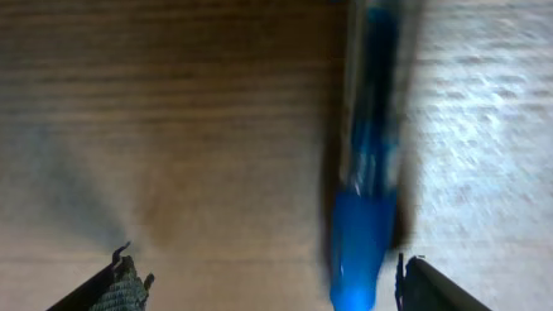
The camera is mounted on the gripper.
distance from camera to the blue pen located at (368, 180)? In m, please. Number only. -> 0.082
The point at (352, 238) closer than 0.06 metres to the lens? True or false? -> False.
